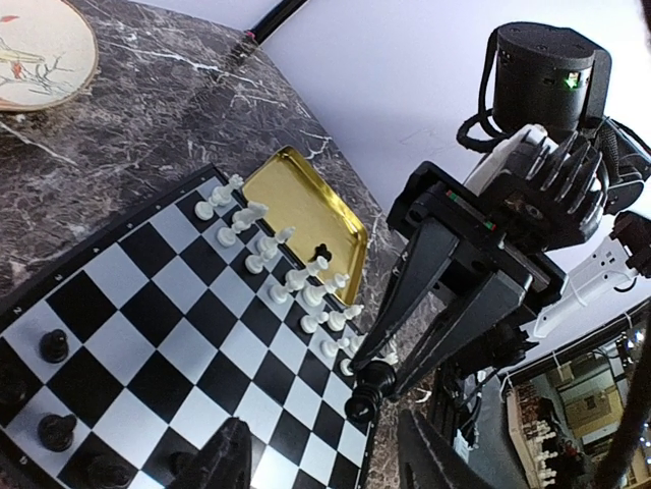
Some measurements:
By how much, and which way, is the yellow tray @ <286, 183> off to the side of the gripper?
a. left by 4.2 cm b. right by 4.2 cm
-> a.
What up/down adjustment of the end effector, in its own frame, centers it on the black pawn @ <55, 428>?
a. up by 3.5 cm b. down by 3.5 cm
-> b.
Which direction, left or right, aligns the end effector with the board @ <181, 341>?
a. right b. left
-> b.
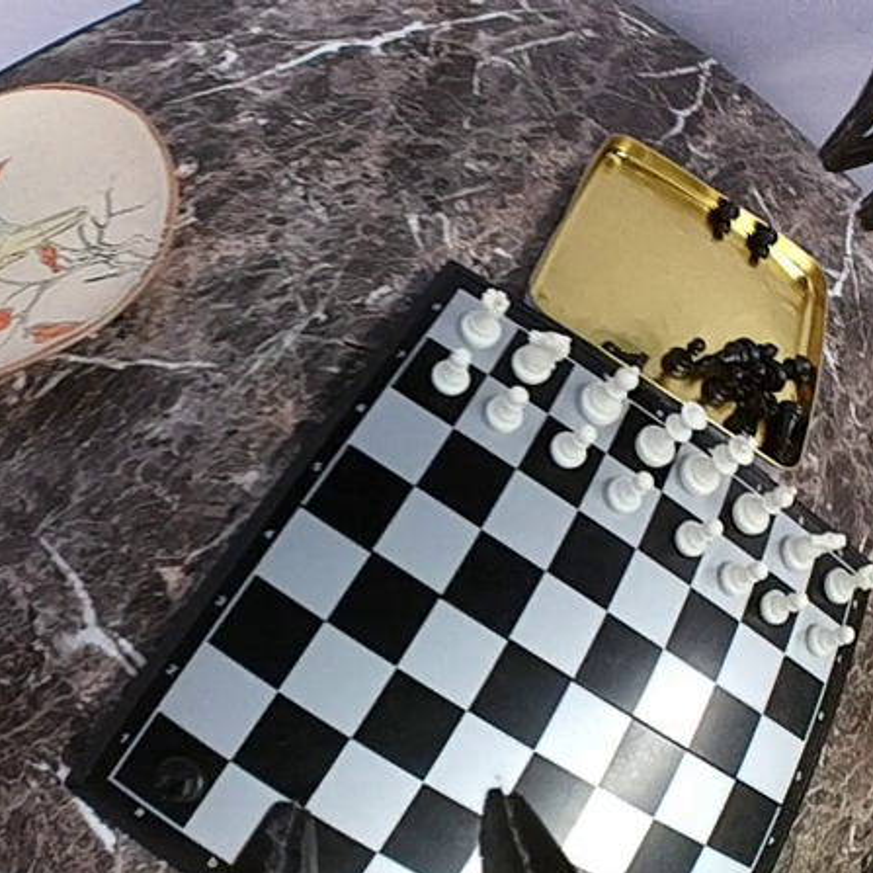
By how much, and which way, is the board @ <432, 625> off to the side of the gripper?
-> right by 1.5 cm
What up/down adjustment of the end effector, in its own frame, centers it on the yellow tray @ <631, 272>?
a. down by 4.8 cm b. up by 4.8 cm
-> b.
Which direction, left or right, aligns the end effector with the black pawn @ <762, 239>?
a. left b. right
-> b.
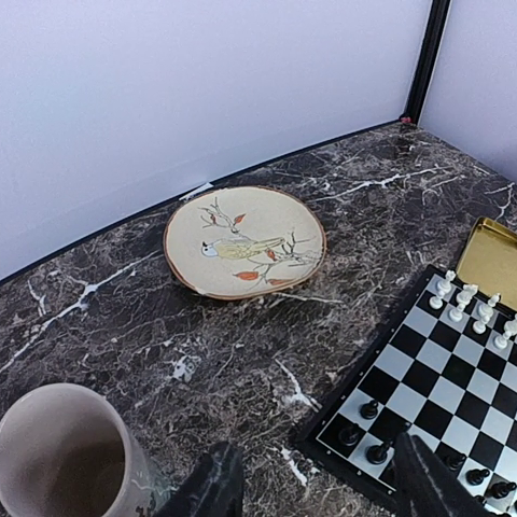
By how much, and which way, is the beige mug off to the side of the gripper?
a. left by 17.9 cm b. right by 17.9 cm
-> a.
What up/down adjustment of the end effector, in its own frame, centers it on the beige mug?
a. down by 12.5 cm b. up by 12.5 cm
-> a.
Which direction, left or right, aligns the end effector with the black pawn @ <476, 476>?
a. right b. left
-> a.
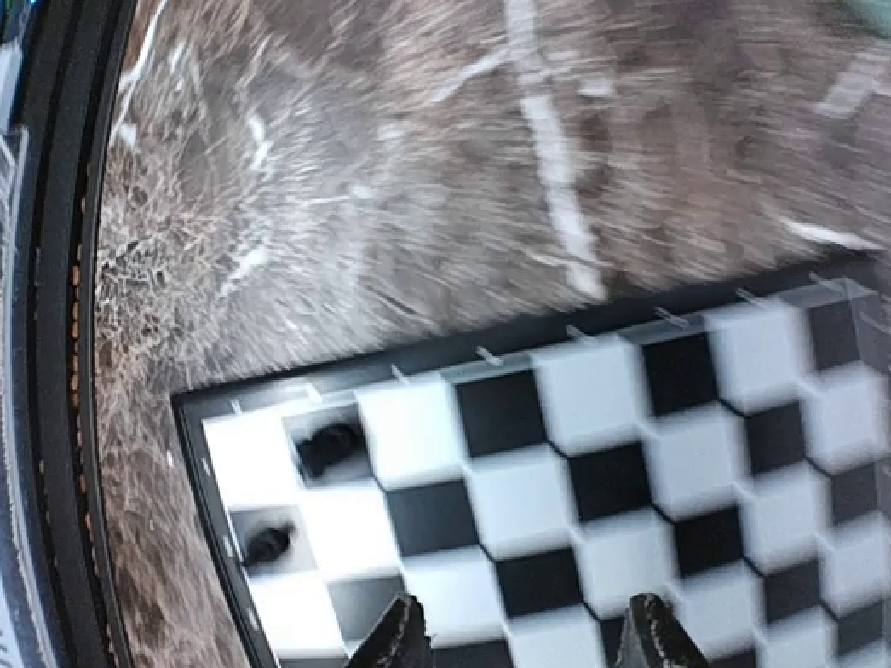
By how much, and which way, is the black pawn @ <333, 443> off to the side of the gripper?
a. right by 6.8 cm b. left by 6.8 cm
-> b.
